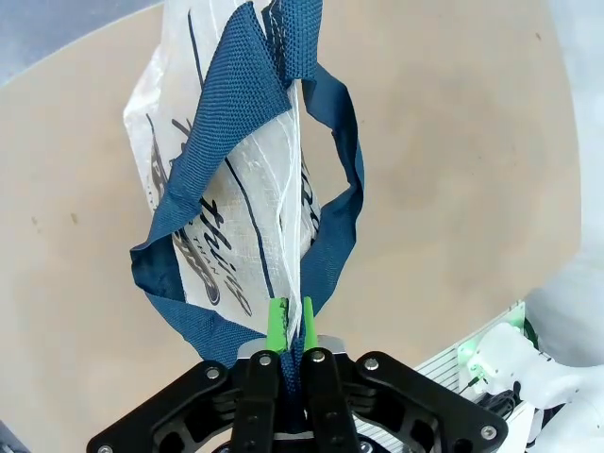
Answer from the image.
Can you tell how far the spot at column 257, row 25 is from the camera?
Answer: 102 mm
how far away is the spot at column 599, row 310 from the camera in this shot
Answer: 706 mm
I'd like the distance from the camera to the spot at column 59, row 18.
Answer: 601 mm
Guess how far the spot at column 440, row 204 is from the lens.
Answer: 452 mm
How far into the scene is the spot at column 71, row 180, counting from the camera?
Answer: 313 mm
The spot at column 413, row 412 from the spot at column 440, row 204, distance?
Answer: 408 mm
How far into the scene is the spot at column 413, row 412, counting from the camera?
Answer: 89 mm
Guess how far the spot at column 339, row 381 is from the lens.
Answer: 95 mm
